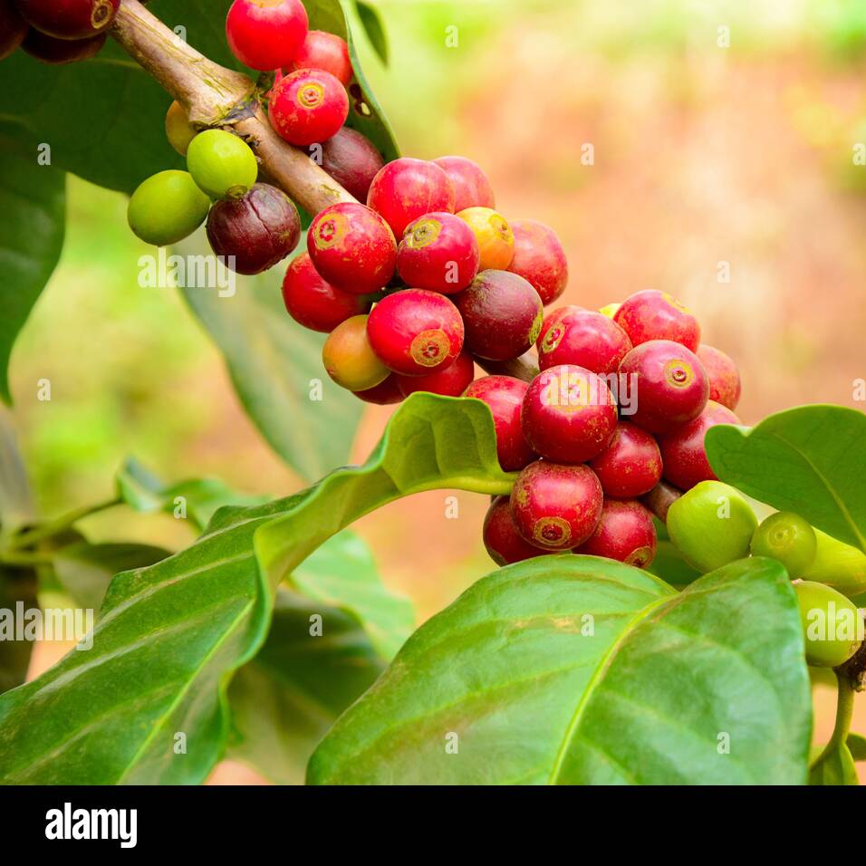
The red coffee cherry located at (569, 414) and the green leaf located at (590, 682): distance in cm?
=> 3.9
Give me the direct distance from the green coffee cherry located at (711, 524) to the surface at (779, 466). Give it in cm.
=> 1.4
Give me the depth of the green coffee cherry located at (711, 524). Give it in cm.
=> 25.0
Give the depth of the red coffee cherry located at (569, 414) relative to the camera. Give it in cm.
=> 24.5
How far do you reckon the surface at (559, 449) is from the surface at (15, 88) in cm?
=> 12.8
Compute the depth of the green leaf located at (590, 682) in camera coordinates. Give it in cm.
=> 23.0
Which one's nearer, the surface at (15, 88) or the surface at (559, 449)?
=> surface at (559, 449)
